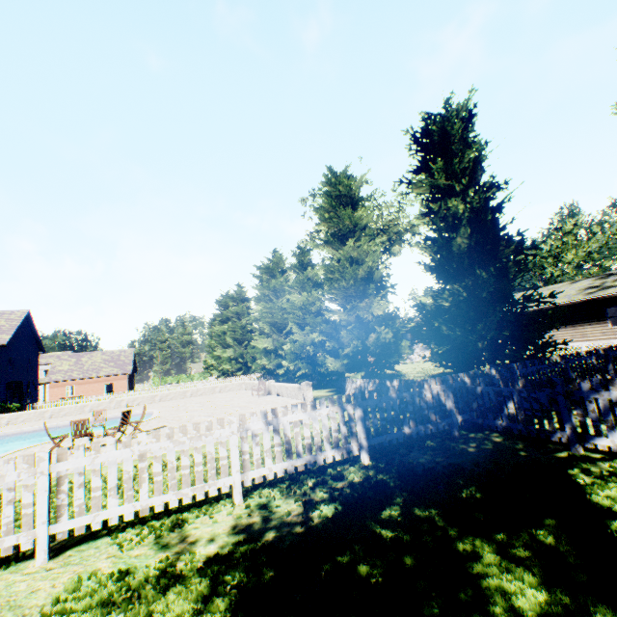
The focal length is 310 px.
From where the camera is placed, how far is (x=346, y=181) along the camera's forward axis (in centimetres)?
1752

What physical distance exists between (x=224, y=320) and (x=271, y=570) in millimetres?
43857

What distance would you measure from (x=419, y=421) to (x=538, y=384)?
8.38ft

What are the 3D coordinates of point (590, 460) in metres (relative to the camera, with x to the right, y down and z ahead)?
(4.78, 2.57, 5.23)

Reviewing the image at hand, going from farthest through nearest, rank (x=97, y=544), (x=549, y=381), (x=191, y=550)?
(x=549, y=381)
(x=97, y=544)
(x=191, y=550)

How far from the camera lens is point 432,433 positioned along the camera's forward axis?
7.98 m

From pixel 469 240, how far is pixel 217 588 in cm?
1194

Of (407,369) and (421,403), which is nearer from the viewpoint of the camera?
(421,403)

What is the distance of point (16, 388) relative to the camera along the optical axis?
32.6 m

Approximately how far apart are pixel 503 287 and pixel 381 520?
351 inches

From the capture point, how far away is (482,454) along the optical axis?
6.20m

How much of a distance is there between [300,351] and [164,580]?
1779cm

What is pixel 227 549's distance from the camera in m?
4.00

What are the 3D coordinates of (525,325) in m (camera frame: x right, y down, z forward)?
(8.24, 0.64, 11.69)

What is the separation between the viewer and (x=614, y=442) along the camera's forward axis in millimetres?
5211

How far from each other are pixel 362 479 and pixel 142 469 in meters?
3.64

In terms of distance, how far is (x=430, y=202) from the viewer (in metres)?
13.0

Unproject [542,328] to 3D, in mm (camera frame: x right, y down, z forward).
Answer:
(8484, 717, 11195)

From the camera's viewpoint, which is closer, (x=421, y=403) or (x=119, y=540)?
(x=119, y=540)

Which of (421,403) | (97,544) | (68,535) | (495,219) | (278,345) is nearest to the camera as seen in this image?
(97,544)

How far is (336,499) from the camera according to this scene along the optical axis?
16.3ft

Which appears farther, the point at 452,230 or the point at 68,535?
the point at 452,230

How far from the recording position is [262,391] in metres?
24.1
